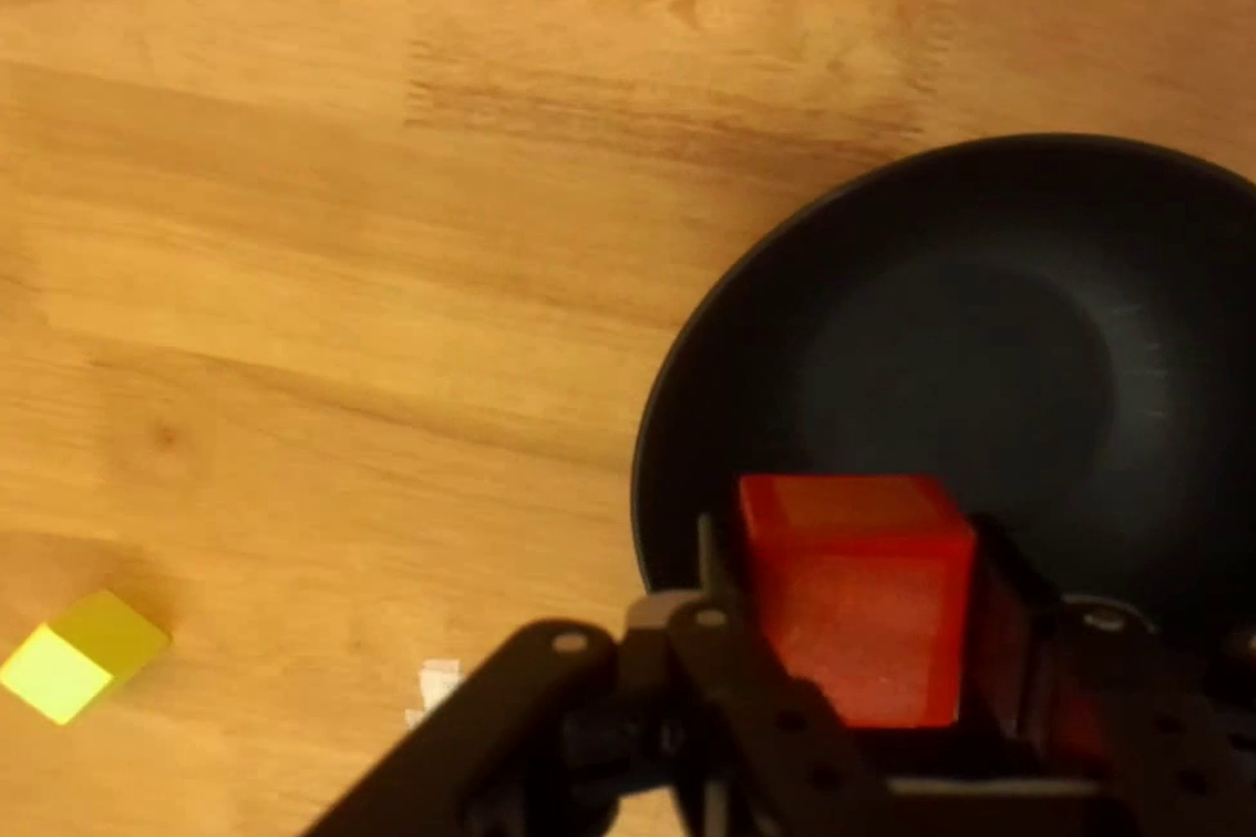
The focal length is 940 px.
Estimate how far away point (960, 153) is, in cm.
18.8
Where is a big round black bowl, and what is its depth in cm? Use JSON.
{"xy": [1045, 322], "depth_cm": 25.9}
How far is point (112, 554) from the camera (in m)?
0.33
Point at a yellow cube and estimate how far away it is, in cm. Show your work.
Pixel: (94, 644)
Opposite edges: (51, 621), (110, 689)
Size in the image = √((110 − 51)² + (689 − 621)²) = 90 px
Actual size ≈ 3.0 cm
Distance from the camera = focal length × actual size / size in the image = 940 × 3.0 / 90 = 31.3 cm
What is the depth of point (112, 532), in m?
0.33
